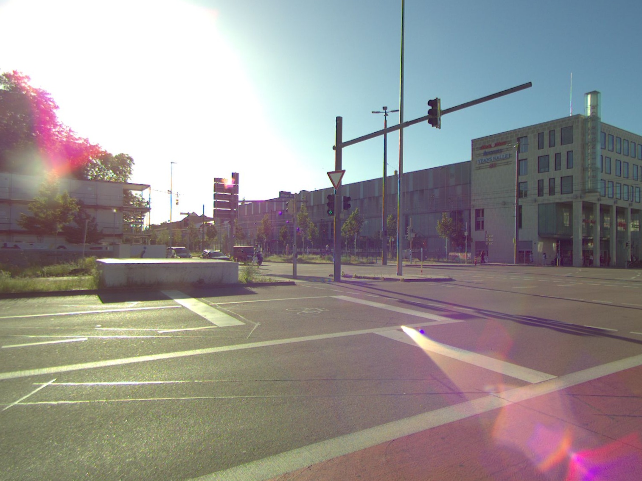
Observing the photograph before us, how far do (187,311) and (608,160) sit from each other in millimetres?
75942

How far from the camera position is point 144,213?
160 ft

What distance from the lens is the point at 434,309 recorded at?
9.26 meters

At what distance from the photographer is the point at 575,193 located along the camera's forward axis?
198ft

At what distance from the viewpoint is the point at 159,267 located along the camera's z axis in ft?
40.6

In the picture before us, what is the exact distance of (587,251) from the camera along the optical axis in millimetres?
66787

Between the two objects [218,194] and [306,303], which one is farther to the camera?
[218,194]

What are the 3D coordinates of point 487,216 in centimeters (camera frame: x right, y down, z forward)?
(2832, -393, 7147)

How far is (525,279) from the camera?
18342 mm

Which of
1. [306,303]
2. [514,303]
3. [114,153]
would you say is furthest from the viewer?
[114,153]

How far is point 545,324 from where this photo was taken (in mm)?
7858

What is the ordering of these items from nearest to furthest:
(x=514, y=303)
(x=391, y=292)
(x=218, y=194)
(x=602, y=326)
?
1. (x=602, y=326)
2. (x=514, y=303)
3. (x=391, y=292)
4. (x=218, y=194)

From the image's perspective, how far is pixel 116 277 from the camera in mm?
11732

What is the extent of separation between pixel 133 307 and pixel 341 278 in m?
8.92

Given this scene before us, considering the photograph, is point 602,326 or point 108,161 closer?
point 602,326

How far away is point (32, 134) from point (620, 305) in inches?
2201

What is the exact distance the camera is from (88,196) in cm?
4404

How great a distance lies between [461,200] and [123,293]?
72450 mm

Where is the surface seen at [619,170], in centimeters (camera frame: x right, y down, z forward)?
(4807, -1073, 6781)

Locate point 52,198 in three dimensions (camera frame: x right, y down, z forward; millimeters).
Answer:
(-16236, -2440, 25099)

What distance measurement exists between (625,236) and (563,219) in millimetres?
13300

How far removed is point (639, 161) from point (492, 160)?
25.4 metres

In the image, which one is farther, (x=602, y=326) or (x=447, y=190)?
(x=447, y=190)
